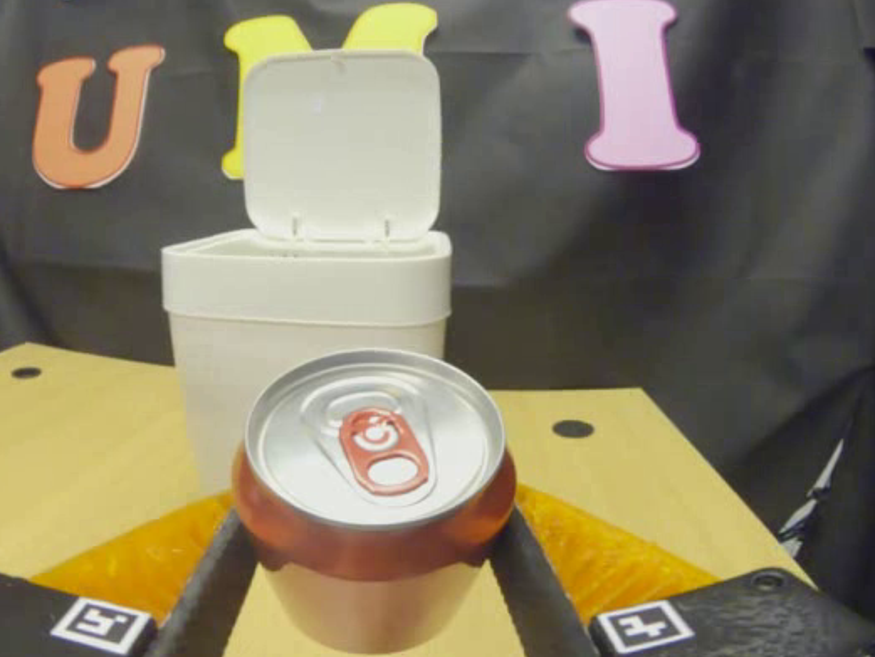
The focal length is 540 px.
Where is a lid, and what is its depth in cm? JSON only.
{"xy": [341, 125], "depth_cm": 48.2}
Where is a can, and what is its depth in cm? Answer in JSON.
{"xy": [370, 466], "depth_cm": 10.1}
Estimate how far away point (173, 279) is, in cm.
33.5
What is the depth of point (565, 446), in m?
0.573
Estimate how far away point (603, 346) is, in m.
0.731
